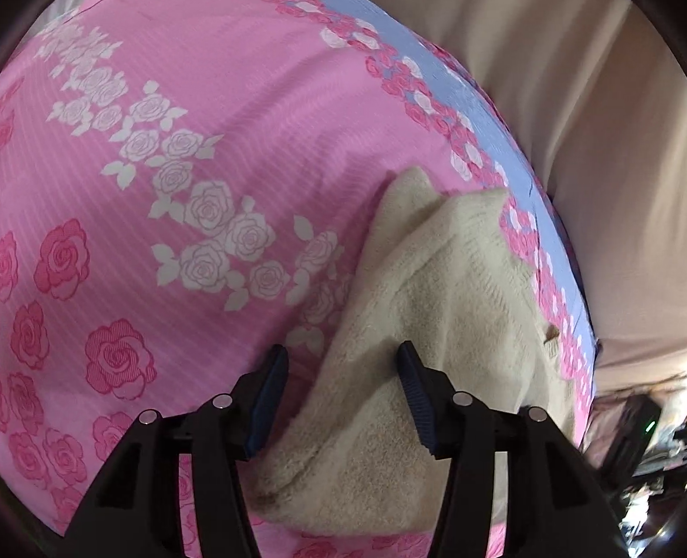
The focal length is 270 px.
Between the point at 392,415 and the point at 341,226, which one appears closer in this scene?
the point at 392,415

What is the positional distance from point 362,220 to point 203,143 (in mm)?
97

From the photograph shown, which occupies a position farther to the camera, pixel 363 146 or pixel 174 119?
pixel 363 146

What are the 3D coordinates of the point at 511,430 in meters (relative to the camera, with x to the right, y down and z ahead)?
(0.054, 0.048, 0.064)

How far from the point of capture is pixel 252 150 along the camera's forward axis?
122mm

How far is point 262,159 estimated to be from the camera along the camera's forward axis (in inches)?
4.89

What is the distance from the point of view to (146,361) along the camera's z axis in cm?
8.2

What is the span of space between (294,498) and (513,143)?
2.023 feet

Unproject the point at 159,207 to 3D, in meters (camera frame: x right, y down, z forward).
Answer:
(-0.081, -0.032, 0.094)

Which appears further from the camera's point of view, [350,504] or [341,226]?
[341,226]

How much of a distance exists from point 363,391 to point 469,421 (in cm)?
5.5

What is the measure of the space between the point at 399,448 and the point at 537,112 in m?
0.593

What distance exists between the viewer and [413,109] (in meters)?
0.212

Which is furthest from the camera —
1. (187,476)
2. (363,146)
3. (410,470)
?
(363,146)

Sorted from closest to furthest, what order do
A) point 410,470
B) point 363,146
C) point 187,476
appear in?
point 187,476 < point 410,470 < point 363,146

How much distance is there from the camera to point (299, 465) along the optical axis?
93 millimetres

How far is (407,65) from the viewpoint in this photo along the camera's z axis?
238mm

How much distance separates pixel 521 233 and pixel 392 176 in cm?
23.0

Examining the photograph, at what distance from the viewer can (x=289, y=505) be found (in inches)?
3.34

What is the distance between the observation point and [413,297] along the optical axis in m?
0.133

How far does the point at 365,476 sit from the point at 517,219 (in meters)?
0.335

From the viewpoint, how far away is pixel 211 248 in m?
0.105

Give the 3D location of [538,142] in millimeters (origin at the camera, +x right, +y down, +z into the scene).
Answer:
(410, -289, 400)
